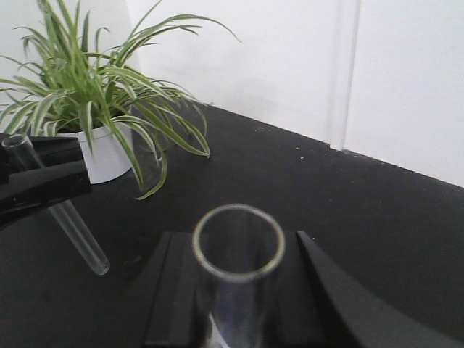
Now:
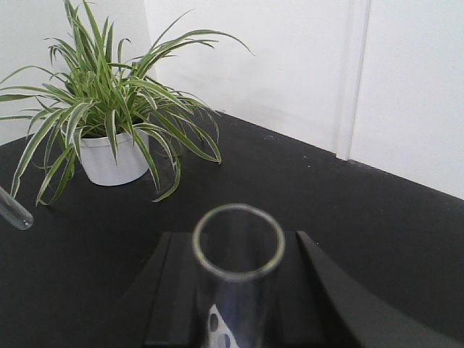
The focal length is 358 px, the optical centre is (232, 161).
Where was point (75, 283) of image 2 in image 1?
[52, 292]
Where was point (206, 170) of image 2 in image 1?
[193, 164]
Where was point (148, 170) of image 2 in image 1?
[131, 166]
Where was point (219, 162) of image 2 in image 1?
[208, 155]
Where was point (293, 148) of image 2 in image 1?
[285, 140]
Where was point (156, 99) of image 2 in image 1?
[137, 90]
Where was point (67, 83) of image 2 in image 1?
[41, 75]
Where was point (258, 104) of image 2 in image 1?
[247, 94]
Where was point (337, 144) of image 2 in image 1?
[331, 135]
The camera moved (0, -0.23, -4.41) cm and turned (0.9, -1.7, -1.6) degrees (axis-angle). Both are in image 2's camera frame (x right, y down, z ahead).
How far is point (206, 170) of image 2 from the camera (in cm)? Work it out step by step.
In image 1: (193, 164)
Lens distortion: small
With the camera's turn undone = (193, 164) rotated by (-0.9, 1.7, 1.6) degrees = (204, 169)
Disparity in x = 204 - 206 = -2 px, too small to triangulate
Depth ~ 82.1 cm
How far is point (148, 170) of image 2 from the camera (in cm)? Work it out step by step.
In image 1: (131, 166)
Lens distortion: small
With the camera's turn undone = (131, 166) rotated by (-0.9, 1.7, 1.6) degrees = (142, 169)
Disparity in x = 142 - 148 = -6 px, too small to triangulate
Depth ~ 82.6 cm
